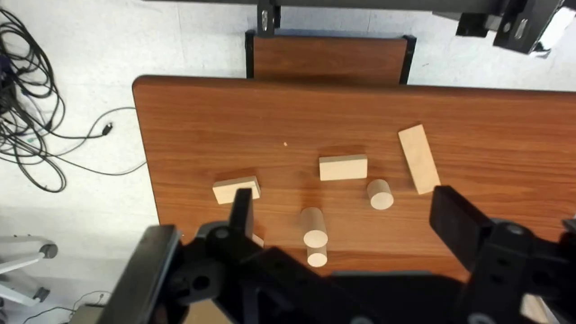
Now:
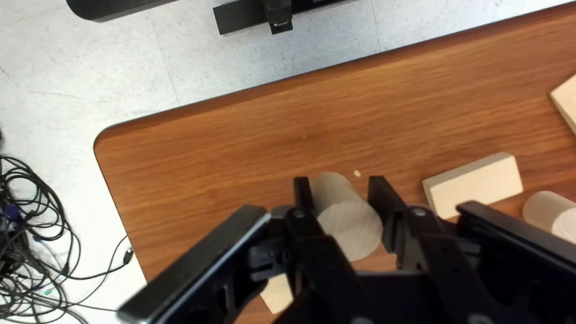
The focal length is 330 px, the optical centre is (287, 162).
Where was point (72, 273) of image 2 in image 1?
[54, 130]
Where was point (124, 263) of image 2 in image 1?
[102, 133]
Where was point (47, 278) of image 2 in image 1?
[31, 128]
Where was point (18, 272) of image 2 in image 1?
[4, 116]
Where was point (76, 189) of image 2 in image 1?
[67, 58]
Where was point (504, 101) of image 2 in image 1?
[374, 129]
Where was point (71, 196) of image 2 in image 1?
[62, 63]
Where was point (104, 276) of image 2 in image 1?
[83, 140]
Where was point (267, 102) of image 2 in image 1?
[244, 92]
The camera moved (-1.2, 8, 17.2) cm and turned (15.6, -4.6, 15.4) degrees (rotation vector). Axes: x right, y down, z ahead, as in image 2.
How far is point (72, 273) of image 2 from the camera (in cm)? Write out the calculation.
In image 1: (54, 130)
Lens distortion: small
With the camera's turn undone = (54, 130) rotated by (-15.6, 4.6, -15.4) degrees = (96, 278)
Disparity in x = 96 - 72 = 24 px
Pixels from centre = 96 - 287 = -191 px
Depth = (focal length * move right - pixels from centre * move ahead) / disparity = (330 * (-1.2) - (-191) * 17.2) / 24 = (-396 - (-3285.2)) / 24 = 2889.2 / 24 = 120.4 cm
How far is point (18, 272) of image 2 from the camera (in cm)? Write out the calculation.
In image 1: (4, 116)
Lens distortion: small
With the camera's turn undone = (4, 116) rotated by (-15.6, 4.6, -15.4) degrees = (49, 277)
Disparity in x = 49 - 18 = 31 px
Pixels from centre = 49 - 287 = -238 px
Depth = (focal length * move right - pixels from centre * move ahead) / disparity = (330 * (-1.2) - (-238) * 17.2) / 31 = (-396 - (-4093.6)) / 31 = 3697.6 / 31 = 119.3 cm
